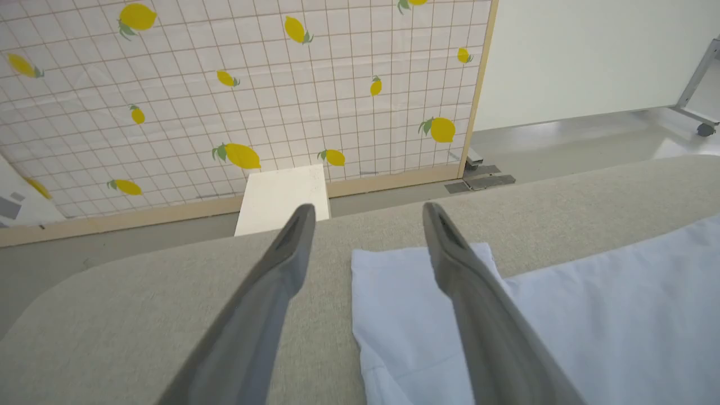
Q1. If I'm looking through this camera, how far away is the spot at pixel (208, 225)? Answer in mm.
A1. 865 millimeters from the camera.

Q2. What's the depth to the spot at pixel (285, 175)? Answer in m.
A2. It's 0.797 meters away.

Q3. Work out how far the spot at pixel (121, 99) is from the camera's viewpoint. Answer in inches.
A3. Roughly 24.5 inches from the viewpoint.

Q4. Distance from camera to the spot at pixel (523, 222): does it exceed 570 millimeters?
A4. no

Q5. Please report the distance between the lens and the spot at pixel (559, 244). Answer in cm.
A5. It's about 28.4 centimeters away.

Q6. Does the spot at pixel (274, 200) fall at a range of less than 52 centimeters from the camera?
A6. no

